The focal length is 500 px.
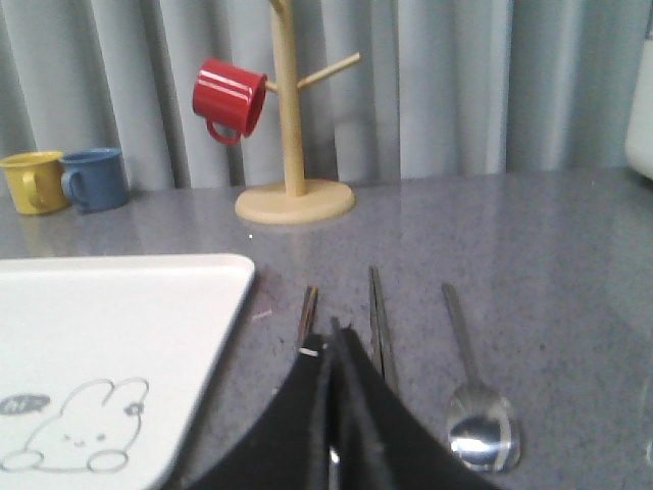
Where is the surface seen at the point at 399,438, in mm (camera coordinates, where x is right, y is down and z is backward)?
(11, 29, -72)

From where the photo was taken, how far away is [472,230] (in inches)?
20.36

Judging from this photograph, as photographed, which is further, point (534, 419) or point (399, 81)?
point (399, 81)

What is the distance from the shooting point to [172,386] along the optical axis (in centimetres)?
30.8

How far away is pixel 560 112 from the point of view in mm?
672

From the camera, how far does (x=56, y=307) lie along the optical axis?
0.409 metres

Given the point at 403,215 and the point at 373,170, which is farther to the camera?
the point at 373,170

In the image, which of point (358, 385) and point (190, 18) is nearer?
point (358, 385)

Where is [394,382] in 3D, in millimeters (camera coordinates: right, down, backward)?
(42, 88, -299)

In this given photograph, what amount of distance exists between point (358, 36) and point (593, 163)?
37.0 centimetres

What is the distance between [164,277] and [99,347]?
10.8 centimetres

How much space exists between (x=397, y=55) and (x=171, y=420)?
0.533 metres

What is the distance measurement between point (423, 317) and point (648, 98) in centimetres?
40.8

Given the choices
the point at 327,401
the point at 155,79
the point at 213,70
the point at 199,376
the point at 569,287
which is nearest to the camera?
the point at 327,401

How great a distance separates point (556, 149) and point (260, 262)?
0.459 metres

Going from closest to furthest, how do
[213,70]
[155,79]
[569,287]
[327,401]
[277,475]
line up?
[277,475], [327,401], [569,287], [213,70], [155,79]

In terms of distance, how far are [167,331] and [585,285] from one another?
1.050 feet

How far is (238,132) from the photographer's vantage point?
0.594 metres

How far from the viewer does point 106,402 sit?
0.977ft

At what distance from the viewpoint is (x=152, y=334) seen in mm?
364

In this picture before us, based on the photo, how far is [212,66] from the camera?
0.568 meters

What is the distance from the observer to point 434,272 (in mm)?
433

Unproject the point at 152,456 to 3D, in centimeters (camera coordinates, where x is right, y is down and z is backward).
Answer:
(-8.7, 11.4, -25.7)
